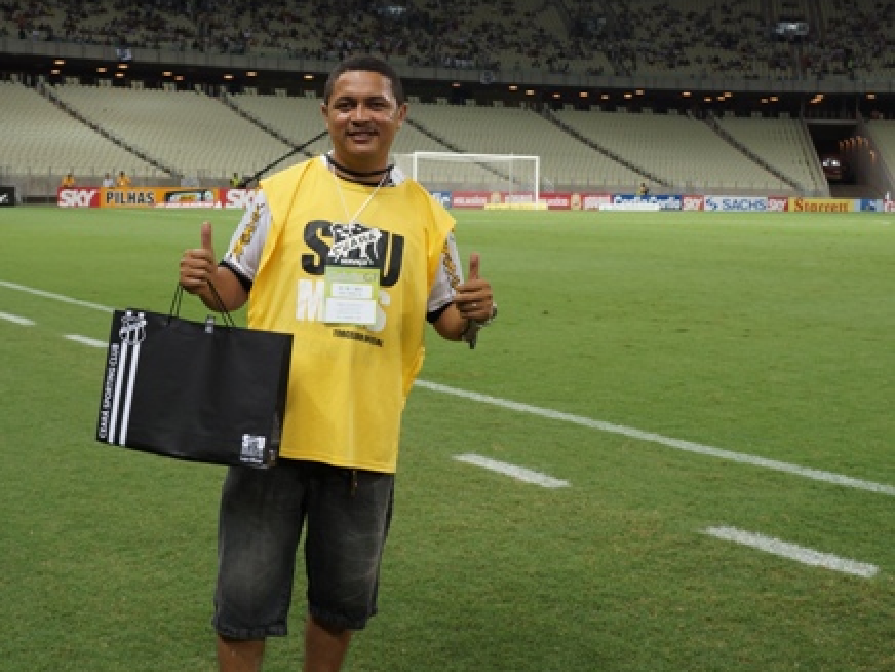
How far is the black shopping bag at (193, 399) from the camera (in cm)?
266.4
